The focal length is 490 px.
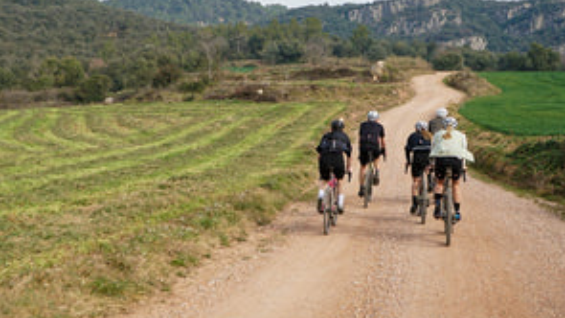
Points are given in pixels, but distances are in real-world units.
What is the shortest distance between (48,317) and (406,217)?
354 inches

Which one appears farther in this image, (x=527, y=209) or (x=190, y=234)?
(x=527, y=209)

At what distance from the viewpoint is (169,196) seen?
42.4ft

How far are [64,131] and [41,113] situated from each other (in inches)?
550

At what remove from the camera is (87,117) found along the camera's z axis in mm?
41955

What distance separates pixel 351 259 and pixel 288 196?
515 cm

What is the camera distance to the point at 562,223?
1350 cm

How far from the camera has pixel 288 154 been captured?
22170 mm

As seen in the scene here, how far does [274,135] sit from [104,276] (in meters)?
23.4

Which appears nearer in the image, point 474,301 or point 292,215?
point 474,301

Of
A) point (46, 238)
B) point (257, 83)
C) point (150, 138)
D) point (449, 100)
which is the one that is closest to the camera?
point (46, 238)

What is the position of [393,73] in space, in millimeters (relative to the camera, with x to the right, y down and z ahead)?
(14928, -12134, 72945)

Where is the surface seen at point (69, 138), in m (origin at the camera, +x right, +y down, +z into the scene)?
(-14.02, -1.29, 30.55)

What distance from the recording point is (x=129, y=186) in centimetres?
1457

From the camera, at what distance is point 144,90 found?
6982 centimetres

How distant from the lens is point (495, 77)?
80.2 m

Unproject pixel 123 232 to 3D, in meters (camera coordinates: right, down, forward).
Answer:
(-3.20, 1.48, 9.56)

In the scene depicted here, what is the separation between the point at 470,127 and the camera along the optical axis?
32848 mm

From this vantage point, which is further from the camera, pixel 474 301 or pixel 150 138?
pixel 150 138

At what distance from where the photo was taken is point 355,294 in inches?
304

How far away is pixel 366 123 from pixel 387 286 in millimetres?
6257

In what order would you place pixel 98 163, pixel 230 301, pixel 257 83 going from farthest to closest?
pixel 257 83
pixel 98 163
pixel 230 301

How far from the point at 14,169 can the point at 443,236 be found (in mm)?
15412
